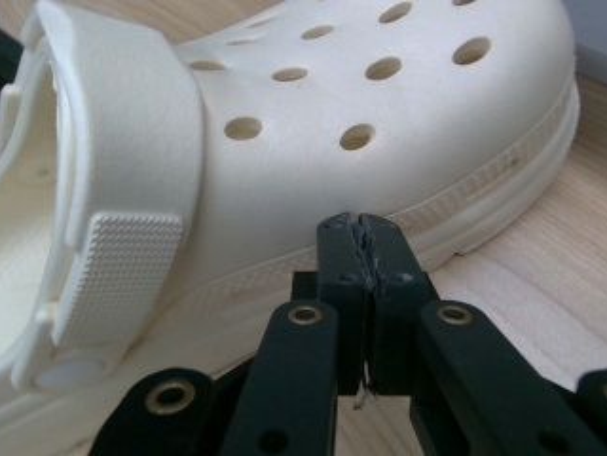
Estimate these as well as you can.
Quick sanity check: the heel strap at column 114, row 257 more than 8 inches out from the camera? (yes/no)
no

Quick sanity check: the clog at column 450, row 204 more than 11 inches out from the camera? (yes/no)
no

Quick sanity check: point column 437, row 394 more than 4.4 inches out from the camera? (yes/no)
no

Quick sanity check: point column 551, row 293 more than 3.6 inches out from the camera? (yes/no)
yes

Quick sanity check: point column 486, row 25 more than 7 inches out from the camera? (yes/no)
no

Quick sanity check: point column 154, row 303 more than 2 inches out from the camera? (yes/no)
yes

